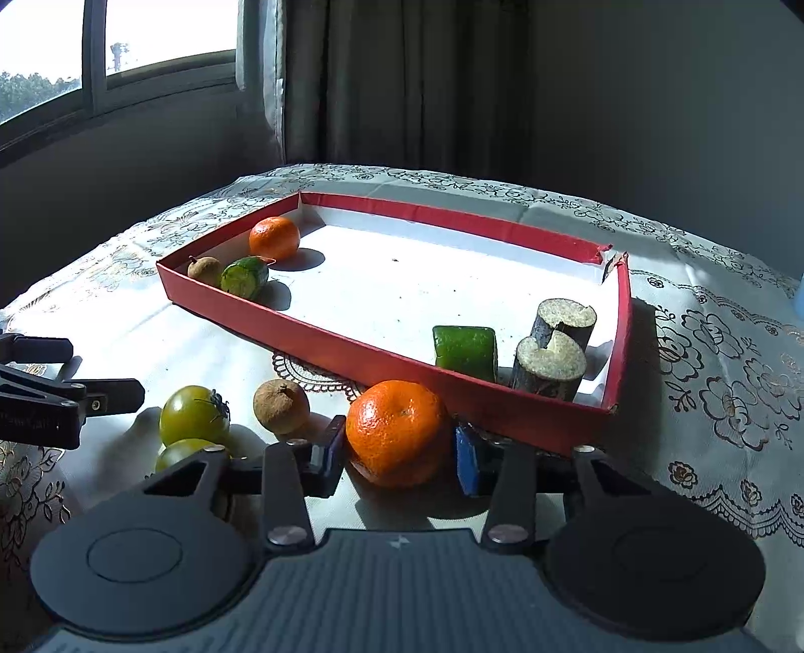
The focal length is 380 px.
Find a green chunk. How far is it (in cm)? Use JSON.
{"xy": [464, 351], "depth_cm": 17.4}
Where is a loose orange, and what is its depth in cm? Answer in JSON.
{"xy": [396, 431], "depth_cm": 13.3}
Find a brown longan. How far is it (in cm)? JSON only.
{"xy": [203, 269], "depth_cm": 25.5}
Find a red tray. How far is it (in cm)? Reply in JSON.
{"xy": [351, 354], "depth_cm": 17.8}
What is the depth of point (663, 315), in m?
0.255
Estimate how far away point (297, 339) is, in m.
0.195
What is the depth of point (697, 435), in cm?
15.7
